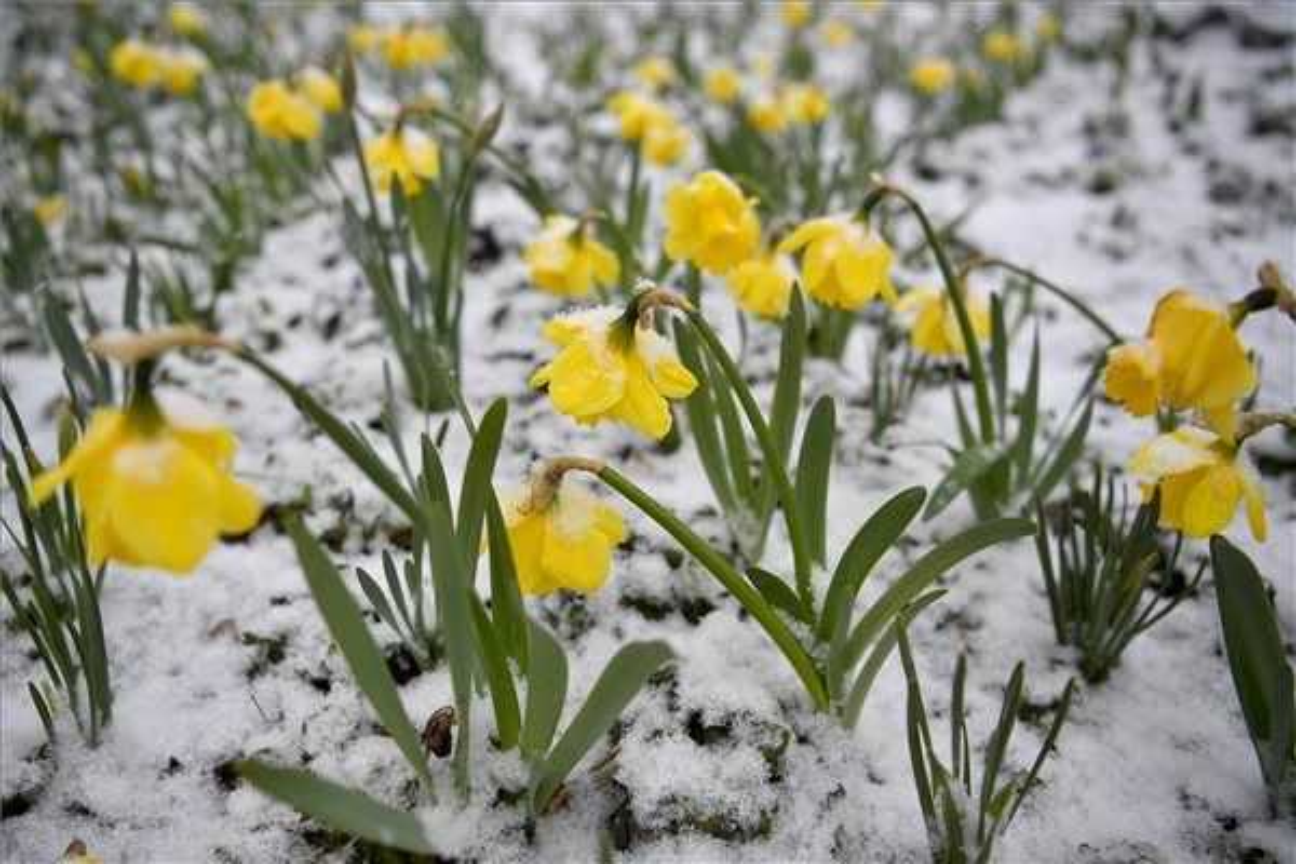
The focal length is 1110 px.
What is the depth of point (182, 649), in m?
0.547
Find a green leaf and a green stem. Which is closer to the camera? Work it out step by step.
Green leaf: pixel (357, 646), depth ~ 39.3 cm
Green stem: pixel (770, 456), depth ~ 47.5 cm
Depths: 39.3 < 47.5
Answer: green leaf
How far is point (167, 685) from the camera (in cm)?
52.4
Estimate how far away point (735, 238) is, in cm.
59.0
